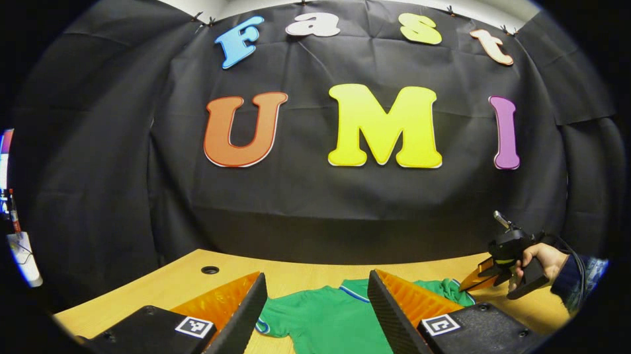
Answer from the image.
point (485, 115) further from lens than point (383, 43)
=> No.
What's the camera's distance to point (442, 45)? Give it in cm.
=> 55.4 centimeters.
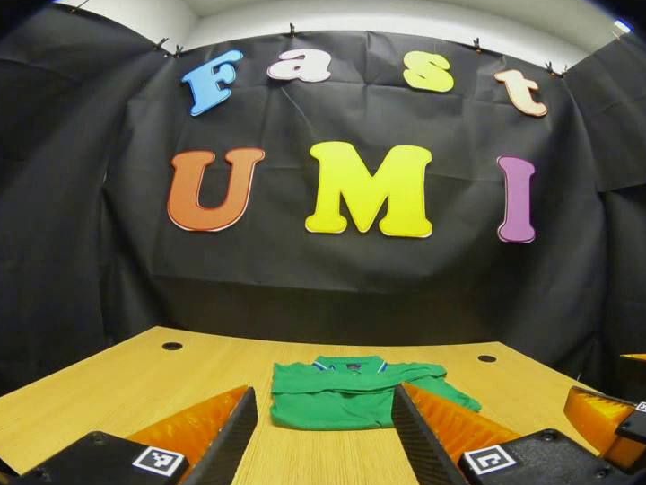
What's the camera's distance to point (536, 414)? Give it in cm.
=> 29.5 centimeters.
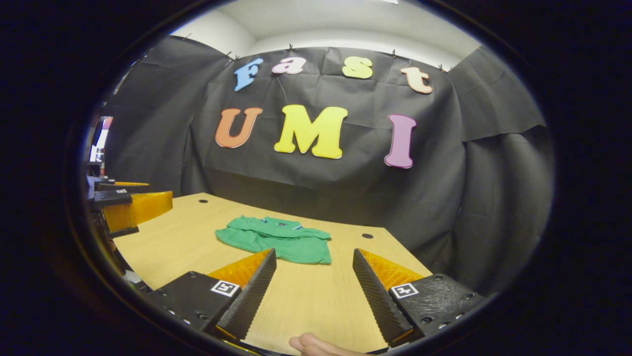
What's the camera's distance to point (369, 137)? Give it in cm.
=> 71.7 centimeters.
